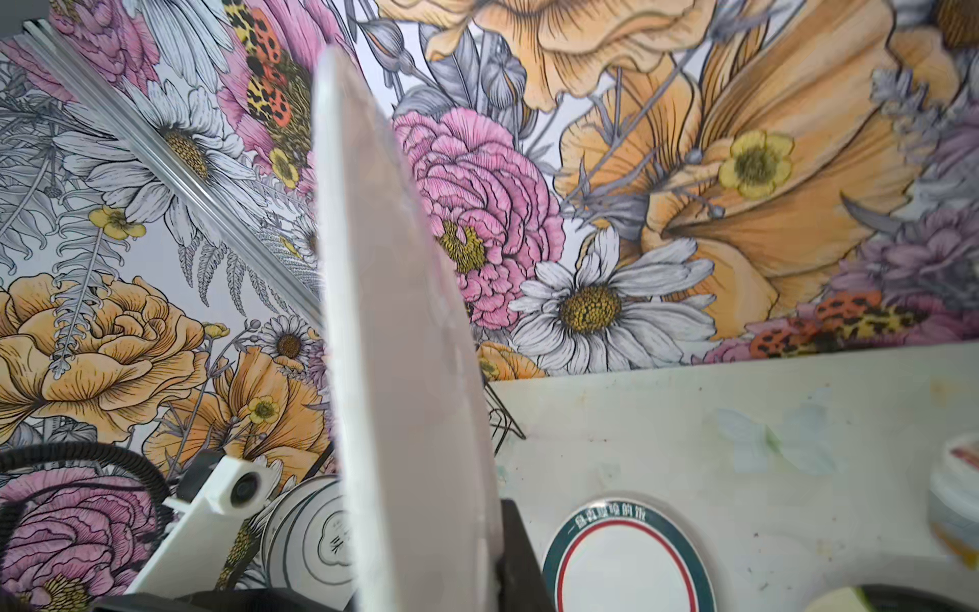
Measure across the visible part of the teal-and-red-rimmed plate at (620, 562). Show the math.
True span ≈ 16.9 cm
Opposite edges: (546, 554), (698, 554)
Apparent span = 698 - 546 = 152 px
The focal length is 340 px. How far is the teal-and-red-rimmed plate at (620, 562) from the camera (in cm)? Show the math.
Depth = focal length × true span / apparent span = 340 × 16.9 / 152 = 37.8 cm
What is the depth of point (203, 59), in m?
0.522
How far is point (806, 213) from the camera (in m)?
0.346
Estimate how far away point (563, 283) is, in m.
0.522
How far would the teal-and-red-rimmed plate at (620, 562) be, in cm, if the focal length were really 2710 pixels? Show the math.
Depth = focal length × true span / apparent span = 2710 × 16.9 / 152 = 301.3 cm
